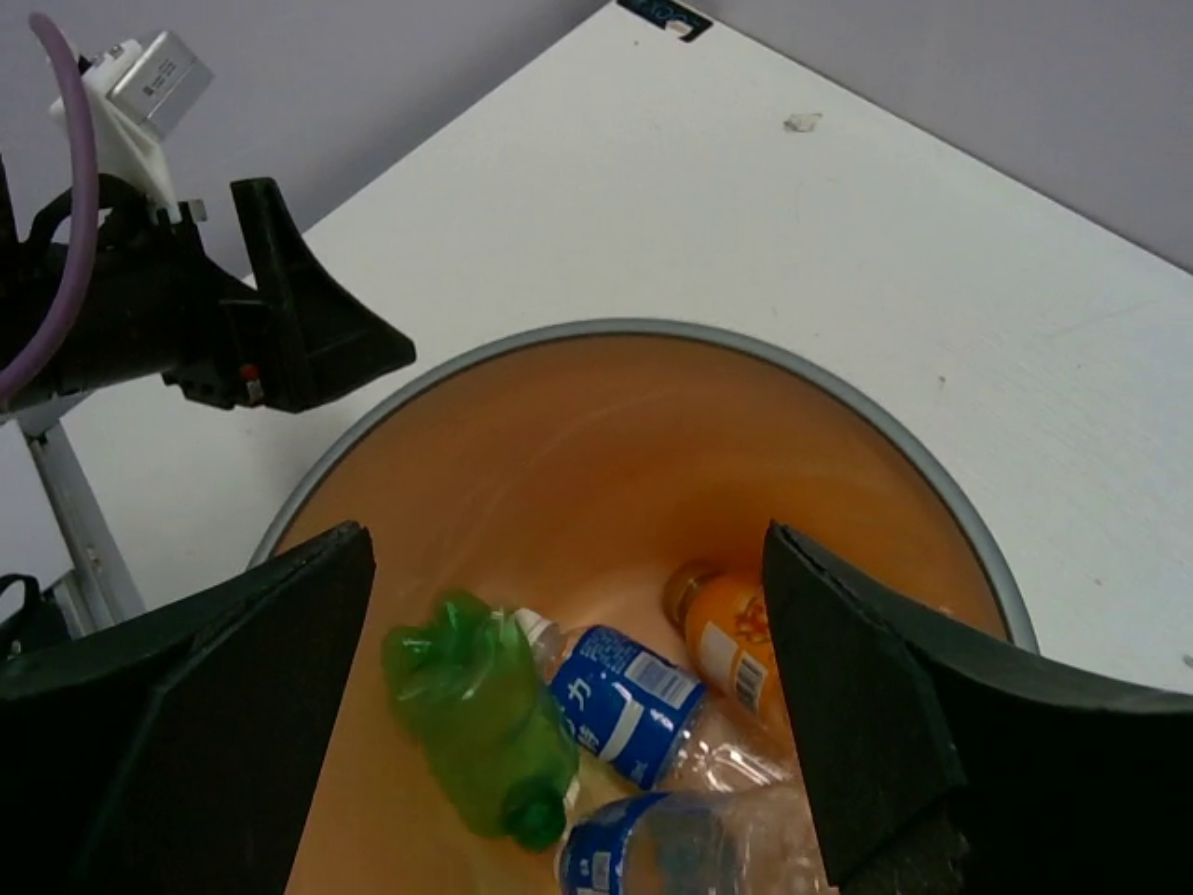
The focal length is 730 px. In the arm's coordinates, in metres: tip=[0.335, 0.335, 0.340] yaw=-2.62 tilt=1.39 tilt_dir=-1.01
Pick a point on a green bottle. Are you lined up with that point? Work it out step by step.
Green bottle: at (470, 698)
Where the gripper would land if lowered vertically: (684, 725)
Error right in the image ≈ -0.082 m
Error up in the image ≈ 0.001 m
Image right, in the arm's axes = (cos(yaw), sin(yaw)) = (cos(-2.62), sin(-2.62)) = (-0.867, -0.498)
Image up, in the arm's axes = (-sin(yaw), cos(yaw)) = (0.498, -0.867)
Move = error right * image right + error up * image up = -0.082 * (-0.867, -0.498) + 0.001 * (0.498, -0.867) = (0.072, 0.040) m
Goal = tip + move = (0.335, 0.335) + (0.072, 0.040) = (0.407, 0.375) m
Length of the move = sqrt(0.072^2 + 0.040^2) = 0.082 m
Lined up (within 0.02 m)? 0.082 >= 0.02, so no
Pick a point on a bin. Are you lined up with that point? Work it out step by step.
Bin: at (569, 461)
Where the gripper would land if lowered vertically: (684, 725)
Error right in the image ≈ -0.035 m
Error up in the image ≈ 0.094 m
Image right, in the arm's axes = (cos(yaw), sin(yaw)) = (cos(-2.62), sin(-2.62)) = (-0.867, -0.498)
Image up, in the arm's axes = (-sin(yaw), cos(yaw)) = (0.498, -0.867)
Move = error right * image right + error up * image up = -0.035 * (-0.867, -0.498) + 0.094 * (0.498, -0.867) = (0.077, -0.064) m
Goal = tip + move = (0.335, 0.335) + (0.077, -0.064) = (0.412, 0.271) m
Length of the move = sqrt(0.077^2 + (-0.064)^2) = 0.100 m
Lined up (within 0.02 m)? 0.100 >= 0.02, so no
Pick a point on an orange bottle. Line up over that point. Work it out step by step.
Orange bottle: at (714, 606)
Where the gripper would land if lowered vertically: (684, 725)
Error right in the image ≈ 0.019 m
Error up in the image ≈ 0.058 m
Image right, in the arm's axes = (cos(yaw), sin(yaw)) = (cos(-2.62), sin(-2.62)) = (-0.867, -0.498)
Image up, in the arm's axes = (-sin(yaw), cos(yaw)) = (0.498, -0.867)
Move = error right * image right + error up * image up = 0.019 * (-0.867, -0.498) + 0.058 * (0.498, -0.867) = (0.012, -0.060) m
Goal = tip + move = (0.335, 0.335) + (0.012, -0.060) = (0.347, 0.275) m
Length of the move = sqrt(0.012^2 + (-0.060)^2) = 0.061 m
Lined up before the move (within 0.02 m)? 0.061 >= 0.02, so no
